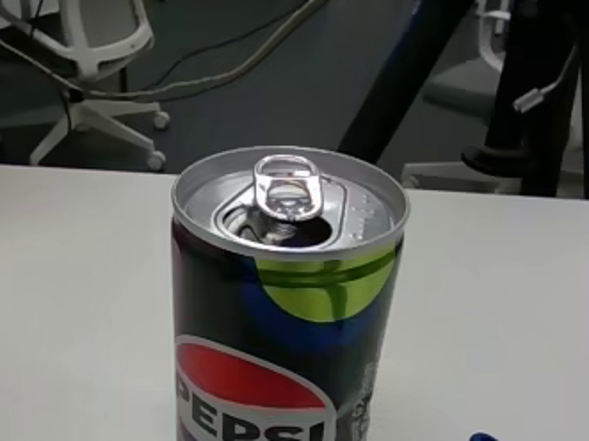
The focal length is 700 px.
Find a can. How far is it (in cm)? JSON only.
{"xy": [287, 356], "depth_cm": 14.6}
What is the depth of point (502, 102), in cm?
62.0
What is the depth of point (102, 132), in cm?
274.6
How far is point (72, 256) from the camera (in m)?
0.330
